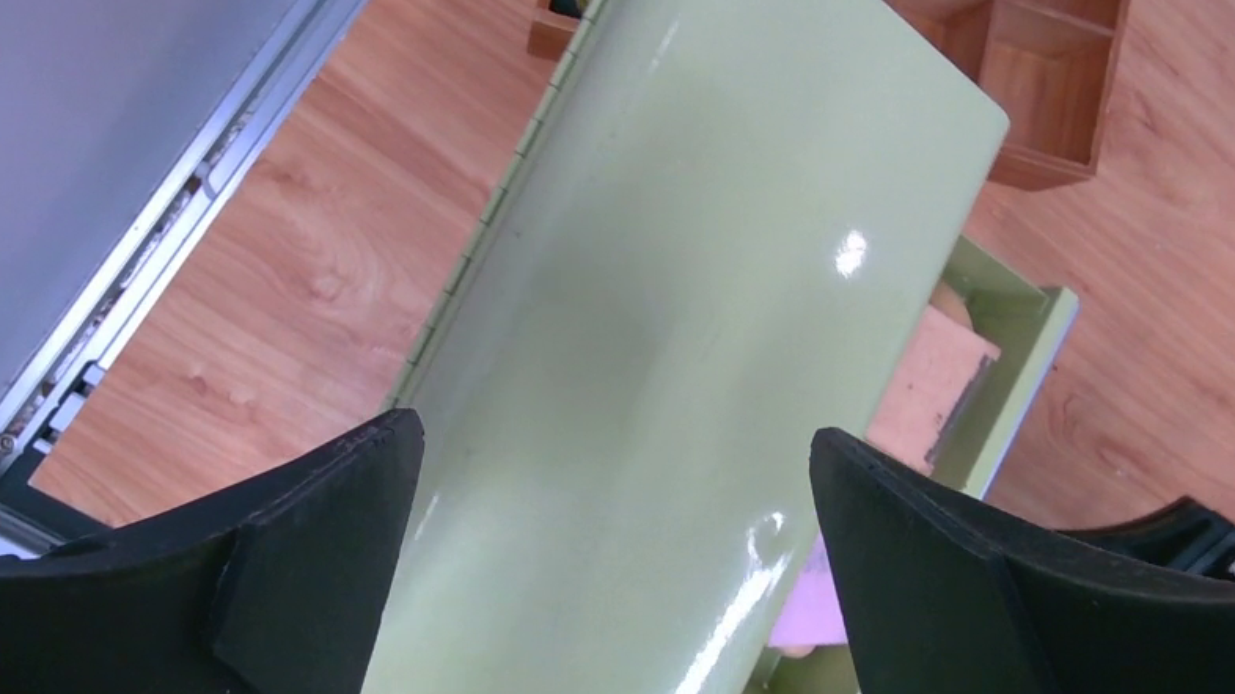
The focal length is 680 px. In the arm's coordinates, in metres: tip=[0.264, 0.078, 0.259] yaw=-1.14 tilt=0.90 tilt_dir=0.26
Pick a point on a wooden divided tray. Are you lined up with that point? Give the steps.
Wooden divided tray: at (1018, 18)
Going straight down, the gripper lands at: (579, 409)
Error right in the image ≈ 0.291 m
Error up in the image ≈ 0.225 m
Image right, in the arm's axes = (cos(yaw), sin(yaw)) = (cos(-1.14), sin(-1.14)) = (0.418, -0.909)
Image up, in the arm's axes = (-sin(yaw), cos(yaw)) = (0.909, 0.418)
Move = error right × image right + error up × image up = 0.291 × (0.418, -0.909) + 0.225 × (0.909, 0.418) = (0.326, -0.170) m
Goal = tip + move = (0.264, 0.078) + (0.326, -0.170) = (0.590, -0.092) m
Length of the move = √(0.326² + (-0.170)²) = 0.368 m
Lined up (within 0.02 m)? 0.368 ≥ 0.02, so no
